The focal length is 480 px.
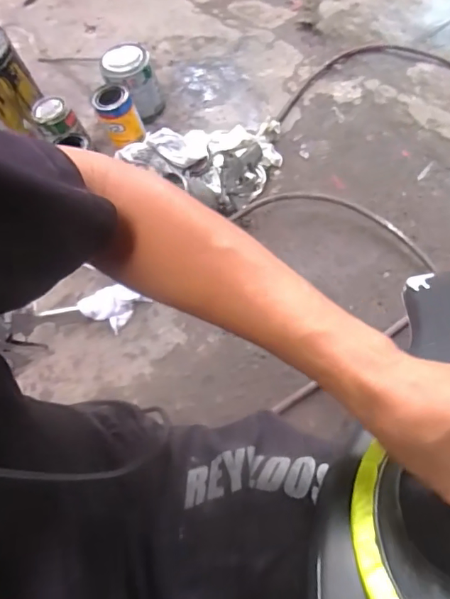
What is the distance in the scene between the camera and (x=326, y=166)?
36.54 inches

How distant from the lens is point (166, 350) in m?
0.846

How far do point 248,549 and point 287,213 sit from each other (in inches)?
24.59

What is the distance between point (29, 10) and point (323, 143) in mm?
920

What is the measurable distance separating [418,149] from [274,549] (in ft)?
2.636

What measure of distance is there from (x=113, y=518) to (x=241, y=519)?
9.0cm

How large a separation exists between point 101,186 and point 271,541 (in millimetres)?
270

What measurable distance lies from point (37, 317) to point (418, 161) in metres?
0.741

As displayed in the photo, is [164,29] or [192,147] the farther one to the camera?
[164,29]

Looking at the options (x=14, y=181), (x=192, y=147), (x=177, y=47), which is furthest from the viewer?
(x=177, y=47)

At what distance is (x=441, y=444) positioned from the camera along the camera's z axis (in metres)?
0.247

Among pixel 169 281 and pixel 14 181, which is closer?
pixel 14 181

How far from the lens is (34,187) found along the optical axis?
0.255m

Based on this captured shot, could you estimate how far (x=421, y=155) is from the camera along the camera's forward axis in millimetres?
897

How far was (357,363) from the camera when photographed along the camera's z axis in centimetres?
28.9

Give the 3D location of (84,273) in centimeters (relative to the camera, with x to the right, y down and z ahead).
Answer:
(-24.5, -4.9, 89.9)

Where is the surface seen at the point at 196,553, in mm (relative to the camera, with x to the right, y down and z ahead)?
(-18, 179, 364)

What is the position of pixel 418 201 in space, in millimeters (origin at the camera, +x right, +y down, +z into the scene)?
(369, -187, 872)

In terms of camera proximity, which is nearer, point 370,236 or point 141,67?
point 370,236

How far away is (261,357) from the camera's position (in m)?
0.824

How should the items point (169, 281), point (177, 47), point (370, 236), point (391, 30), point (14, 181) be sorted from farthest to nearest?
point (177, 47) → point (391, 30) → point (370, 236) → point (169, 281) → point (14, 181)

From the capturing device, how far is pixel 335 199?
0.859 m

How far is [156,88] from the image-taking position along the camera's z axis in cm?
101.5
